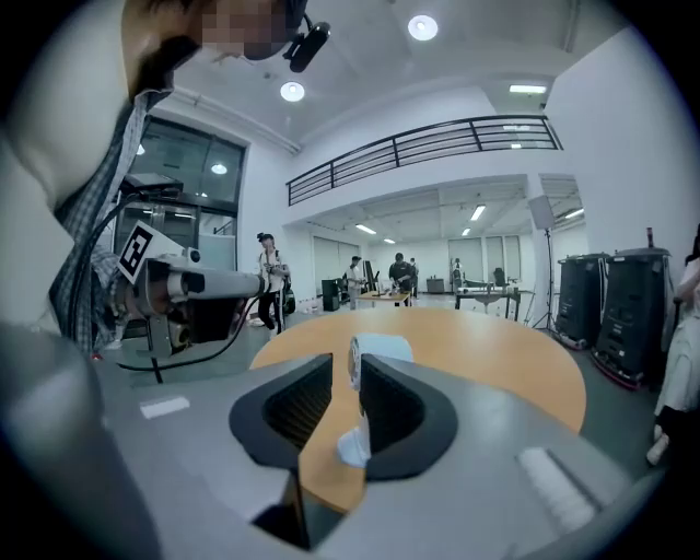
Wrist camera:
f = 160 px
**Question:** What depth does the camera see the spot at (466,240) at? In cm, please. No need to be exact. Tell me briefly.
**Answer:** Along the camera's viewing axis, the spot at (466,240) is 464 cm out.

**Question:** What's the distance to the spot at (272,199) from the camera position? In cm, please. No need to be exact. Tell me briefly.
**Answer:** The spot at (272,199) appears at a camera distance of 349 cm.

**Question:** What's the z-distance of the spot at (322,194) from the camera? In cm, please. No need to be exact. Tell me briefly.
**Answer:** From the lens, the spot at (322,194) is about 312 cm away.

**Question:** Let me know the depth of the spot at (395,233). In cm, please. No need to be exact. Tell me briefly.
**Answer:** The spot at (395,233) lies at roughly 491 cm from the camera.

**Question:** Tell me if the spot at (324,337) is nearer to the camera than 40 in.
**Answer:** Yes

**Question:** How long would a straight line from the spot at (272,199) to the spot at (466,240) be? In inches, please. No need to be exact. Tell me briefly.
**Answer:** The real-world distance between the spot at (272,199) and the spot at (466,240) is approximately 226 in.

